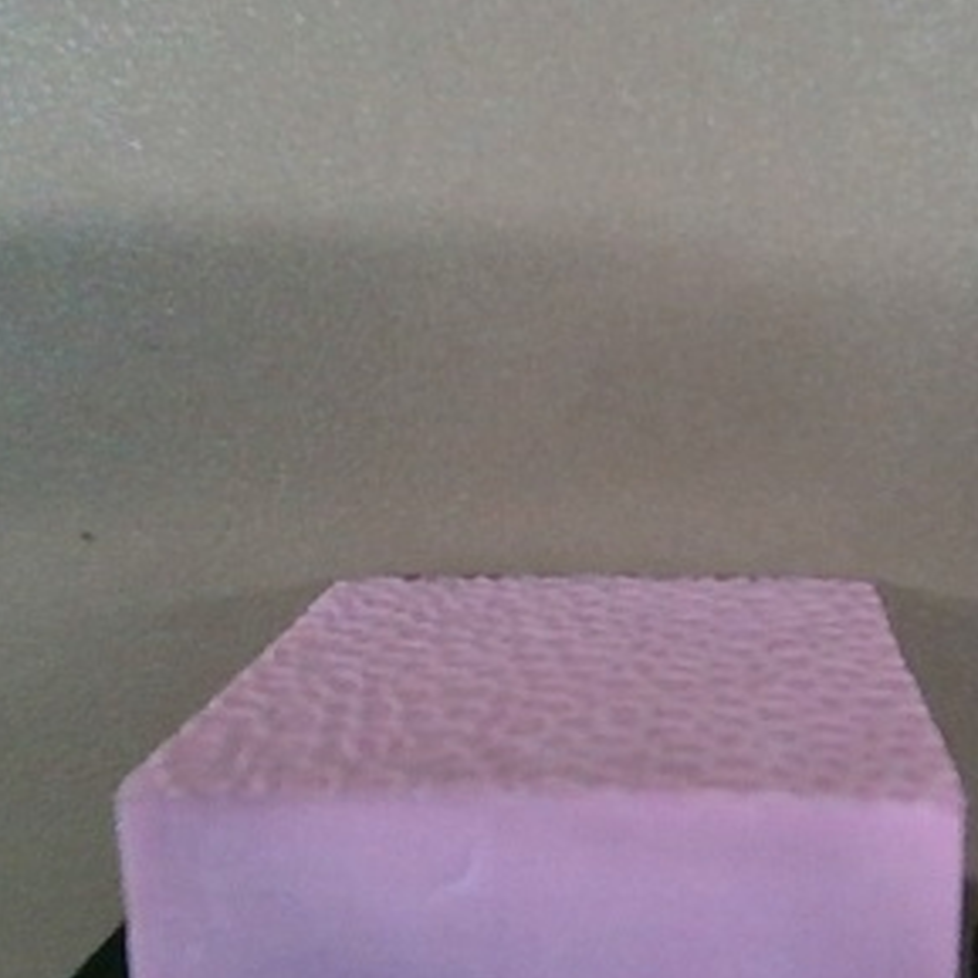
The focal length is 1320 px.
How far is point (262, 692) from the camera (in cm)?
11.0
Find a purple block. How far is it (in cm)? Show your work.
Pixel: (543, 891)
Edge pixels: (130, 934), (956, 934)
Apparent span = 956 - 130 = 826 px
True span ≈ 5.8 cm
Distance = focal length · true span / apparent span = 1320 · 5.8 / 826 = 9.3 cm
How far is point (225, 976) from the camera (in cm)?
9.2
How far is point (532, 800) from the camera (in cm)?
8.9
